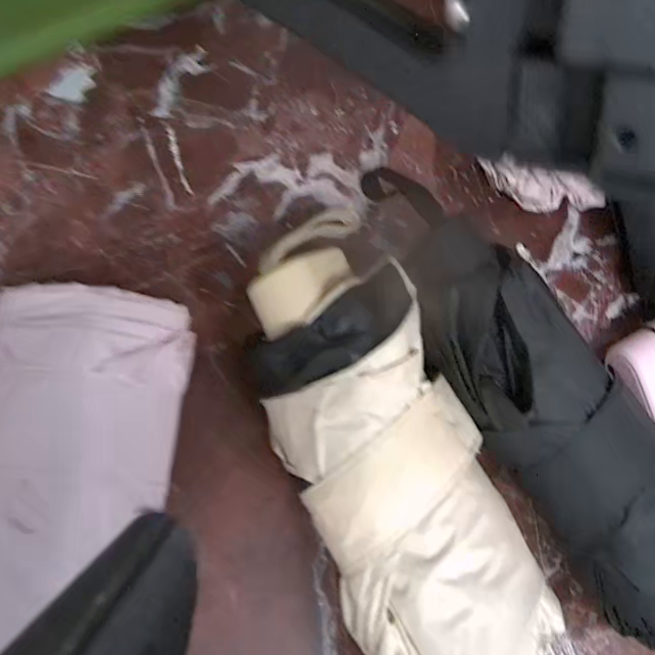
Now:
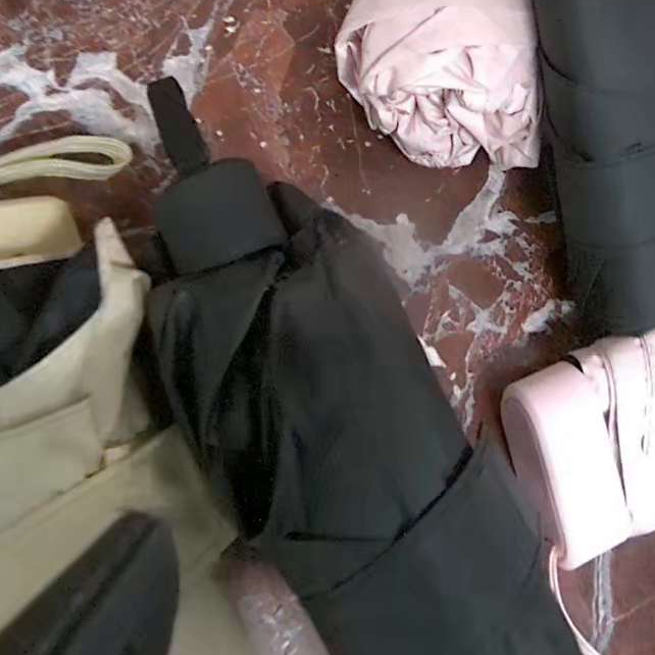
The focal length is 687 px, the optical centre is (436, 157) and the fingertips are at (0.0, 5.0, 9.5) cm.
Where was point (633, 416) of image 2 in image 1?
out of view
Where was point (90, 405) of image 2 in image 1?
[417, 356]
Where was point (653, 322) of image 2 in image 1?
out of view
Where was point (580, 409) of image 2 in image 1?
out of view
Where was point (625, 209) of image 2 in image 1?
out of view
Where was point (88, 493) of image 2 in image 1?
[420, 407]
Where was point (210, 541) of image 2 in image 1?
[473, 437]
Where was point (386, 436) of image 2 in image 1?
[570, 365]
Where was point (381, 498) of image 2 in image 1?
[574, 399]
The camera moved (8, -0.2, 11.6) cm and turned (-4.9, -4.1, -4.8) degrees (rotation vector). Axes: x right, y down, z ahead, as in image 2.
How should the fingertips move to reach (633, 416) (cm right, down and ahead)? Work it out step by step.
Same point in image 1: out of view, so can't triangulate
Depth ~ 21.8 cm
Right of the camera ~ 6.2 cm
Down from the camera ~ 7.7 cm
From the fingertips = (right, down, depth) - fingertips = (6.2, 7.7, 21.8) - (0.0, 5.0, 9.5) = (6.2, 2.7, 12.3) cm
Between the fingers? no
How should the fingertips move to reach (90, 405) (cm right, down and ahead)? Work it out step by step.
Same point in image 1: (417, 356)
Lens distortion: small
Corrected for the turn = (417, 356) rotated by (4.9, 4.1, 4.8) degrees = (452, 294)
Parallax in x = 452 - 90 = 362 px
Pixels from centre = 452 - 436 = 16 px
Depth = (focal length * move right - pixels from centre * move ahead) / parallax = (687 * 8 - 16 * 11.6) / 362 = (5496 - 185.6) / 362 = 5310.4 / 362 = 14.7 cm
Right of the camera ~ -7.4 cm
Down from the camera ~ 5.0 cm
From the fingertips = (right, down, depth) - fingertips = (-7.4, 5.0, 14.7) - (0.0, 5.0, 9.5) = (-7.4, 0.0, 5.2) cm
Between the fingers? no
